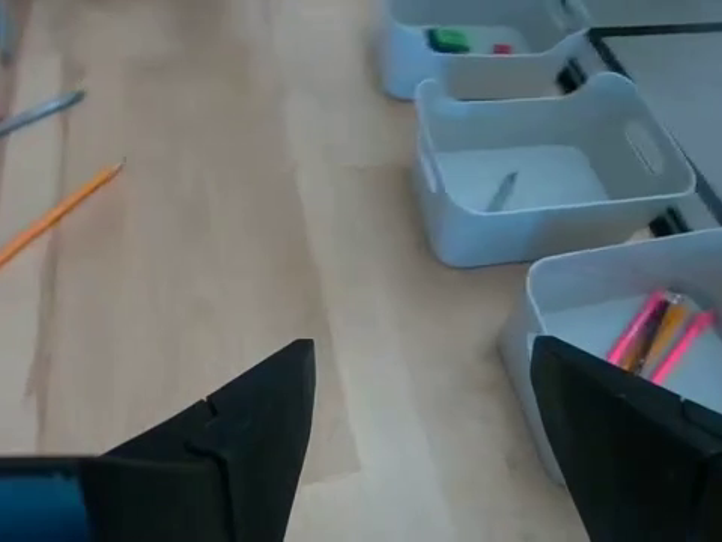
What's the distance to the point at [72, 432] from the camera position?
The point at [72, 432] sits about 30.5 centimeters away.
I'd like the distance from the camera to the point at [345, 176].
Its depth is about 43.0 centimeters.
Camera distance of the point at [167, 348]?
The camera is 33.7 centimeters from the point at [167, 348].
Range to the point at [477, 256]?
Estimated at 37.4 centimeters.
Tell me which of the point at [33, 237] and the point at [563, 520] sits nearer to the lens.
The point at [563, 520] is nearer the lens.
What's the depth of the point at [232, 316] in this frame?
Approximately 35.4 centimeters.
